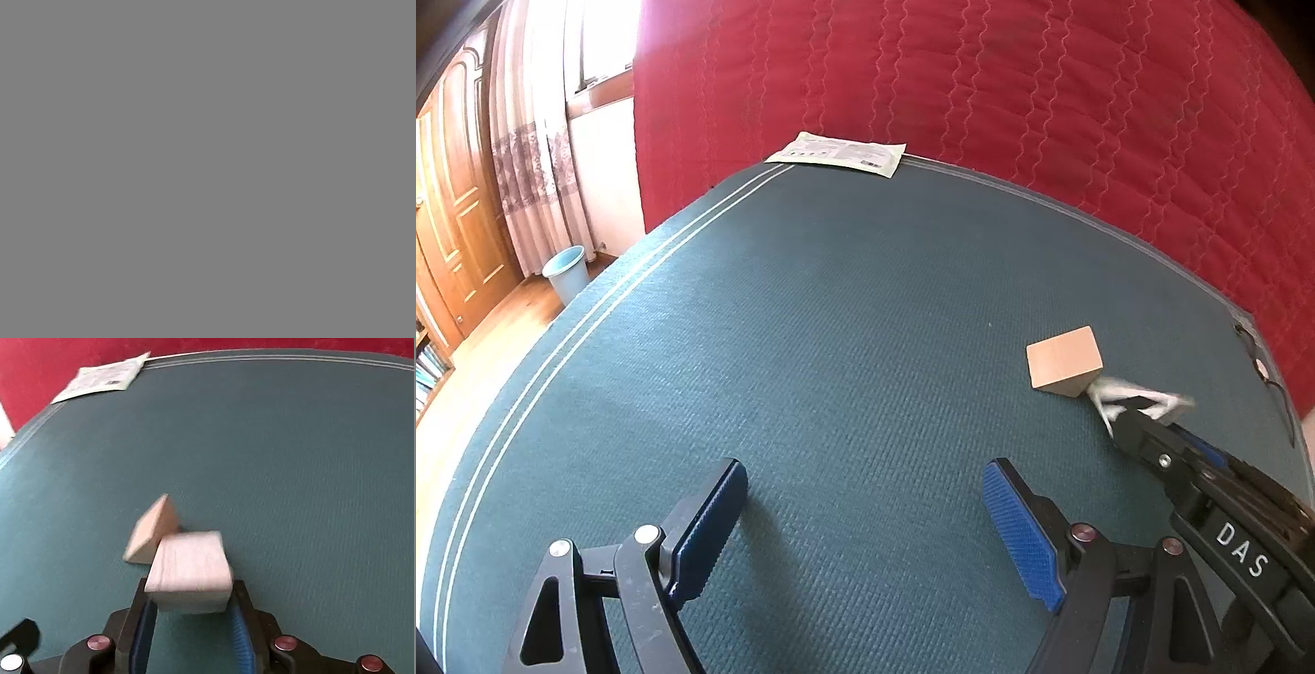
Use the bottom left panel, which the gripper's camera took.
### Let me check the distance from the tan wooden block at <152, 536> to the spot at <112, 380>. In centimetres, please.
31.6 centimetres.

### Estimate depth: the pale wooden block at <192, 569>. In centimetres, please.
11.0 centimetres.

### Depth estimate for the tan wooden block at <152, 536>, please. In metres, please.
0.138 metres.

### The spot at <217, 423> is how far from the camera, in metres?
0.241 metres.

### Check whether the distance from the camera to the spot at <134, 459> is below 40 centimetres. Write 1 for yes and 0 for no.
1

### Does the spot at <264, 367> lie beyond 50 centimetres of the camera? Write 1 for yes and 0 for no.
0

